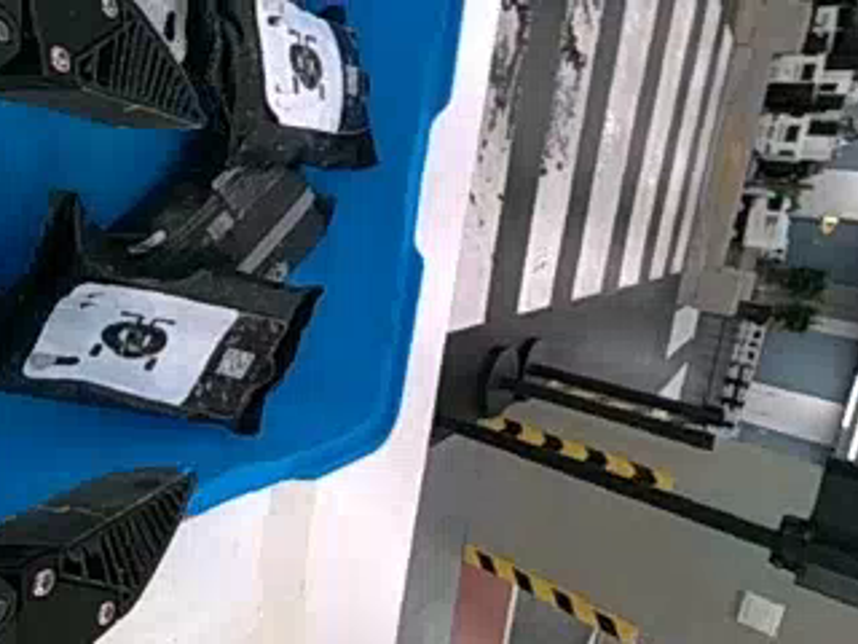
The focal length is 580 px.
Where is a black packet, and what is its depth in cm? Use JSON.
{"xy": [175, 347], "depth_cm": 23.8}
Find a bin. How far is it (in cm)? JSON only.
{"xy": [9, 446], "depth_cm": 22.7}
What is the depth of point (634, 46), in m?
3.116
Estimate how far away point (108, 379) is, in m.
0.234
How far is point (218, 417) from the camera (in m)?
0.270
